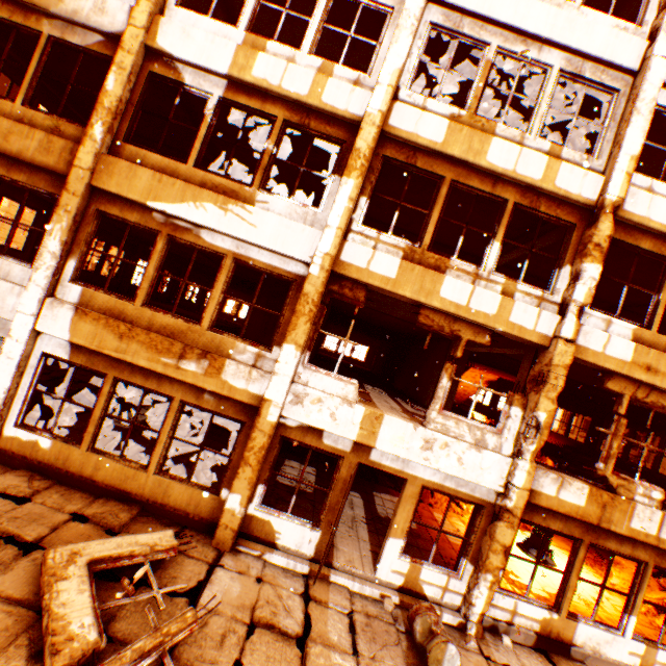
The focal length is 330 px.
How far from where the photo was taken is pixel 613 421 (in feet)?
22.4

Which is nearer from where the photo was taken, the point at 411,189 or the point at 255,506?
the point at 255,506

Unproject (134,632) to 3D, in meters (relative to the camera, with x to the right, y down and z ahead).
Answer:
(-2.52, 3.80, 4.23)

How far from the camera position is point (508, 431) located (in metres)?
6.70

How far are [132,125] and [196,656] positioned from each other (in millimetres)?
8984

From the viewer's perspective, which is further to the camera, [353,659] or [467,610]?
[467,610]

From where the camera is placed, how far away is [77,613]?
153 inches

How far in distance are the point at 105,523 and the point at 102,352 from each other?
3.06 m

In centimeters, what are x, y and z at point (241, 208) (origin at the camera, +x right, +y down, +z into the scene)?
(-180, -246, 659)

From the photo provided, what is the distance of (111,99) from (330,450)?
8.12 m

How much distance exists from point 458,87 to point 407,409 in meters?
8.84

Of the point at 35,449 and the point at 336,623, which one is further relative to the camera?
the point at 35,449

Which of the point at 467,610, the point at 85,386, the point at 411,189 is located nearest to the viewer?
the point at 467,610

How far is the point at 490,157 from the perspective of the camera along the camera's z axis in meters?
6.73

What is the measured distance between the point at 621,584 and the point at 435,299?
1096 centimetres

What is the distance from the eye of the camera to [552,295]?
6.82 m

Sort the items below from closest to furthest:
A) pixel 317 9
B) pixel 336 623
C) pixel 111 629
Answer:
pixel 111 629, pixel 336 623, pixel 317 9

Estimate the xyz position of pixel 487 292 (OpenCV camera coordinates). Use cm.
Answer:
(309, -80, 665)

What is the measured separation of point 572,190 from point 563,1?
408cm

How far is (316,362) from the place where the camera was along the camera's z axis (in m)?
15.0

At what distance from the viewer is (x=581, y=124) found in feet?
27.6

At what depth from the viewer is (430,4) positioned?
272 inches

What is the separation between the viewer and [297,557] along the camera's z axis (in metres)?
6.52
